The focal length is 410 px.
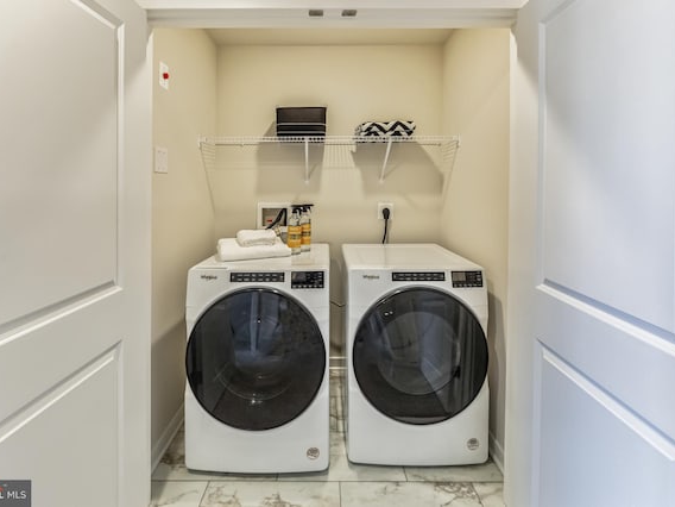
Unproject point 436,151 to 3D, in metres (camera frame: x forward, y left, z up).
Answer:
(2.76, -0.67, 0.68)

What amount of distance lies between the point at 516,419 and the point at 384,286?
69 centimetres

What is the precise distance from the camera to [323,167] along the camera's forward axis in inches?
109

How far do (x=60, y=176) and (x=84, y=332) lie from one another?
15.5 inches

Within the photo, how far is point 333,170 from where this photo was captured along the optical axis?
2760mm

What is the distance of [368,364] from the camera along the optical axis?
1.76m

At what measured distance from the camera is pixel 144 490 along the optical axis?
1.39 meters

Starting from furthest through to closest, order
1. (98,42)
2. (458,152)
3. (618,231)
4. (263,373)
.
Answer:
(458,152) → (263,373) → (98,42) → (618,231)

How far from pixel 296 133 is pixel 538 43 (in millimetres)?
1584

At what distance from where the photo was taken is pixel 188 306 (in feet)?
5.59

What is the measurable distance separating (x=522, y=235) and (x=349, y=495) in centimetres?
125

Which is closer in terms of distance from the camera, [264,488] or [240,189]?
[264,488]

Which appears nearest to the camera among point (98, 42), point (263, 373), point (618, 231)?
point (618, 231)

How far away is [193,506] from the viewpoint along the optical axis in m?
1.62

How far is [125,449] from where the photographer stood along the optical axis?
1.24 meters

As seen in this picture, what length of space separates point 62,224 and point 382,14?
116 centimetres

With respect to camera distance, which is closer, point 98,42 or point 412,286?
point 98,42

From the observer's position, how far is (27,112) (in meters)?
0.81

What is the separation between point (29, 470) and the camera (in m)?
0.84

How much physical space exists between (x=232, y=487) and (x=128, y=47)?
5.60 feet

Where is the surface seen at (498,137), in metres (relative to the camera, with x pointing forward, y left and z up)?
(1.91, -0.75, 0.54)

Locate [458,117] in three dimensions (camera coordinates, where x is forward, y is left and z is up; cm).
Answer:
(247, -72, 82)
